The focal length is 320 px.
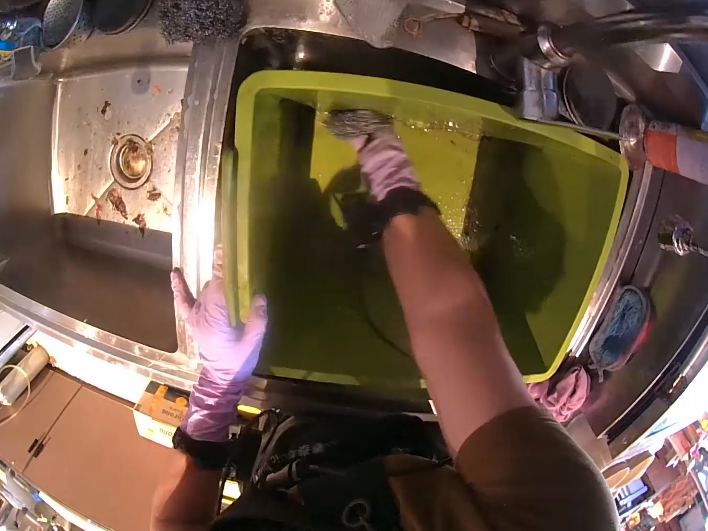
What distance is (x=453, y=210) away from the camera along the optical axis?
22.58 inches

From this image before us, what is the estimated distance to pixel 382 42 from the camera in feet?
0.772

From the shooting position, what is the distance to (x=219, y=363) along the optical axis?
0.314 m

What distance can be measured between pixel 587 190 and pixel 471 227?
25.3cm

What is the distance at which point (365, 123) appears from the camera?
40.8 centimetres

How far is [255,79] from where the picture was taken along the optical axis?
0.229m

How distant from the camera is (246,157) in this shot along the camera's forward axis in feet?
0.856

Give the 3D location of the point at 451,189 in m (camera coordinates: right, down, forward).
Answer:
(0.180, -0.138, 0.561)

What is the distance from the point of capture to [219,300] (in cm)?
30.0

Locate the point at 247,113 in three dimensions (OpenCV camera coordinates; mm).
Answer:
(-90, -131, 244)

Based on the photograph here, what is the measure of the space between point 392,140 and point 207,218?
25.1 centimetres

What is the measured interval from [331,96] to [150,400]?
4.922 feet

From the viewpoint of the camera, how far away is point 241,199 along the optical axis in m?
0.279

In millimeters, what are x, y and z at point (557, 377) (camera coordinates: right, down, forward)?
(320, 174, 406)

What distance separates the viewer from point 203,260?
323mm
